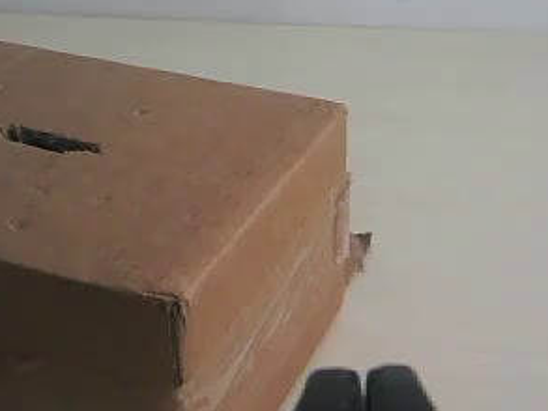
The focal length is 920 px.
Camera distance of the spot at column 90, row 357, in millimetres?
~288 millimetres

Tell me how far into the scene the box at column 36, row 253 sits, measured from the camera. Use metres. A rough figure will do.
~0.28 metres

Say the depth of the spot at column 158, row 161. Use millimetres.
~324 millimetres

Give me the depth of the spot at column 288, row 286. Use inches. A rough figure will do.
~13 inches

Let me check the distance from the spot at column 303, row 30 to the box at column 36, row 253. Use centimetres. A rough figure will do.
~43 centimetres

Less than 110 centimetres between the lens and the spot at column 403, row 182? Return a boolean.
true

